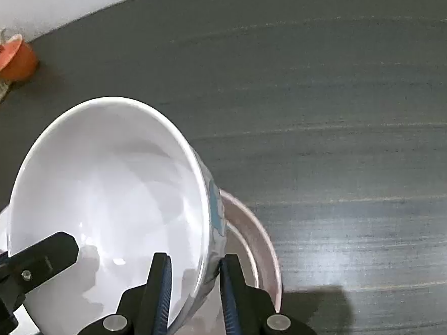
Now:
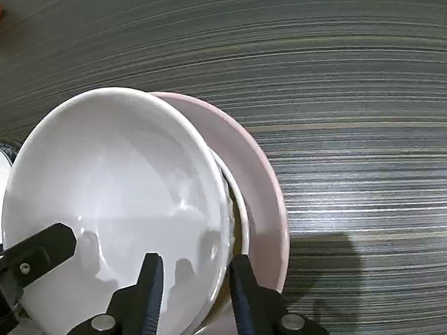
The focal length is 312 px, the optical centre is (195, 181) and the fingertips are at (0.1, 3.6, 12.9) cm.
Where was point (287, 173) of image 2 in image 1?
[289, 238]
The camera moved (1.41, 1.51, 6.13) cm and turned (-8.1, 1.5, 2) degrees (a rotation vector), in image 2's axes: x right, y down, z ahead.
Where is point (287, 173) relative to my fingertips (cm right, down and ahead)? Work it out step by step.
Match in image 1: (289, 238)
Lens distortion: too large to triangulate
Estimated depth ~ 19.7 cm
Right of the camera ~ 6.0 cm
Down from the camera ~ -0.5 cm
From the fingertips = (right, down, depth) - fingertips = (6.0, -0.5, 19.7) - (0.1, 3.6, 12.9) = (5.9, -4.1, 6.8) cm
Between the fingers? no
